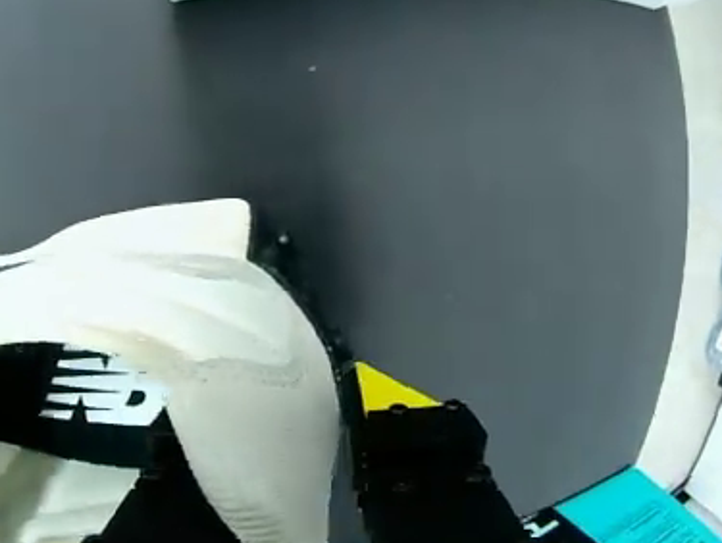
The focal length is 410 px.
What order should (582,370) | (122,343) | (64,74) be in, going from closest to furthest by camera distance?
1. (122,343)
2. (64,74)
3. (582,370)

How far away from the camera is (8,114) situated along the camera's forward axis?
4.78 inches

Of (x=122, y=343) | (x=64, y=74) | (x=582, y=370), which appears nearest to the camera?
(x=122, y=343)

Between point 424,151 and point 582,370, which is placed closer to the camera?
point 424,151

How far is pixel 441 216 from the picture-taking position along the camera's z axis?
0.584 ft

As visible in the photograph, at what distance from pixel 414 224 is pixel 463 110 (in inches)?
2.18

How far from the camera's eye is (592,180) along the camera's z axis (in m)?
0.19

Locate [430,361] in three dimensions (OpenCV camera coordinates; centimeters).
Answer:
(3.4, 4.5, 19.7)

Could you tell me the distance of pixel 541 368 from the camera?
0.715 feet

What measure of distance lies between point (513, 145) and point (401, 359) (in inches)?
4.49

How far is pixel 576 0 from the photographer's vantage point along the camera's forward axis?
0.16 meters

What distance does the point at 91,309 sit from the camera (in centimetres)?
7.3

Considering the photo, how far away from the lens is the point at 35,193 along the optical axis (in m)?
0.14

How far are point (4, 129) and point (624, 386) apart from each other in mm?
404

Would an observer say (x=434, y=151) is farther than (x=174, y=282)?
Yes

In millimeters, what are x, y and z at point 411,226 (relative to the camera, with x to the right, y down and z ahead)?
(22, -19, 176)

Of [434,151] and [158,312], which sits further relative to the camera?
[434,151]

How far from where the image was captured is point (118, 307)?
0.07 metres

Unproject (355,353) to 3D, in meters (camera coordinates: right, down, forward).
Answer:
(-0.002, 0.038, 0.186)

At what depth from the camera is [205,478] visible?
2.50 inches

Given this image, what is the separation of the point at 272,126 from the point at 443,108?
0.07 metres

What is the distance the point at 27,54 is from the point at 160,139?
83mm

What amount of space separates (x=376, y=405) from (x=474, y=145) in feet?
0.42
